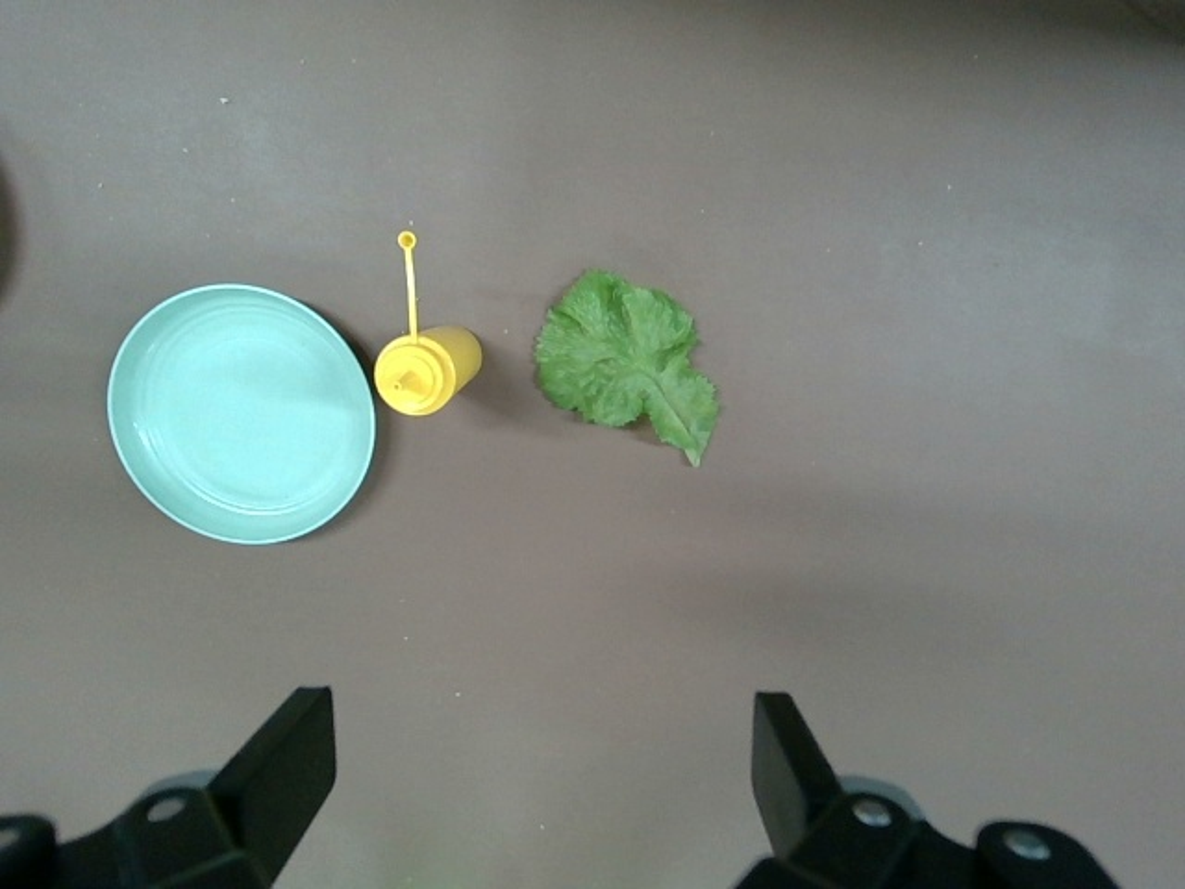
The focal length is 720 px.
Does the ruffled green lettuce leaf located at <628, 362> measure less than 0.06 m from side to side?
no
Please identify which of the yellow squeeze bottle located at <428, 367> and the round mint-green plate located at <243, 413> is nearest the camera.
the yellow squeeze bottle
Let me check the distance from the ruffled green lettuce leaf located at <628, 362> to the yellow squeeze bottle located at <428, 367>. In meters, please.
about 0.179 m
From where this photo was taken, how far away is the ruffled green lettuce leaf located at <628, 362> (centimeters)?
about 53.4 cm
